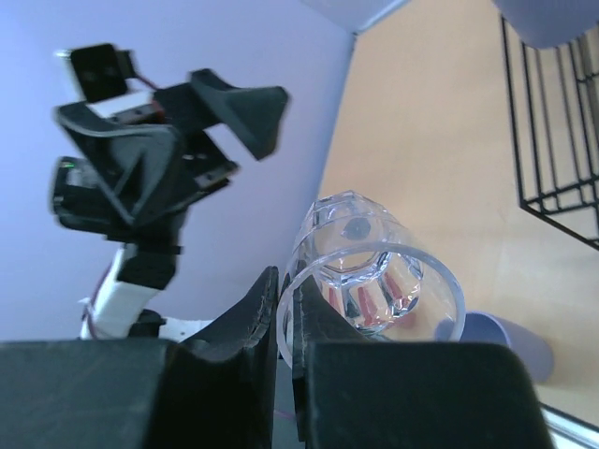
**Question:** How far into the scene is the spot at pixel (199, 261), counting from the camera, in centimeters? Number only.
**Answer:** 85.4

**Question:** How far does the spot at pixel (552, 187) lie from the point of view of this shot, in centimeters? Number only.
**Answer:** 44.7

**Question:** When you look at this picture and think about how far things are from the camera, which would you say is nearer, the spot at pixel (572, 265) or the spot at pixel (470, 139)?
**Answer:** spot at pixel (572, 265)

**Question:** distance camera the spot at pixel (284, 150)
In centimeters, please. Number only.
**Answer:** 94.2

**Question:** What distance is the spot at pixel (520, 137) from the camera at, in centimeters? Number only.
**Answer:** 50.0

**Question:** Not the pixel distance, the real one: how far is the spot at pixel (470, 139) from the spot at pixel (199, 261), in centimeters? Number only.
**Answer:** 61.1

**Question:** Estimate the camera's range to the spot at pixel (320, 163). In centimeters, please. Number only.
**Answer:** 99.3

